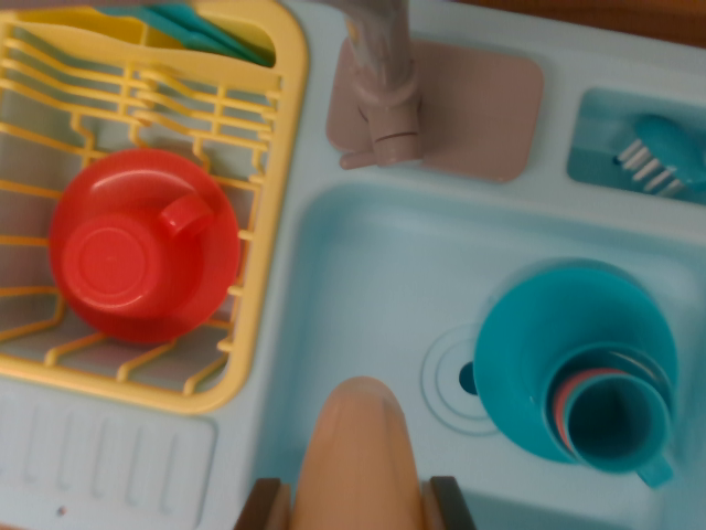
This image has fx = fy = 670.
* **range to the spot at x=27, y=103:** 32.0 cm
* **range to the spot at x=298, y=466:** 35.9 cm
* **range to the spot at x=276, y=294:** 29.9 cm
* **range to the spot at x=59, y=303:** 36.6 cm
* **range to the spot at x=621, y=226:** 29.1 cm
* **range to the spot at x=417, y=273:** 35.6 cm
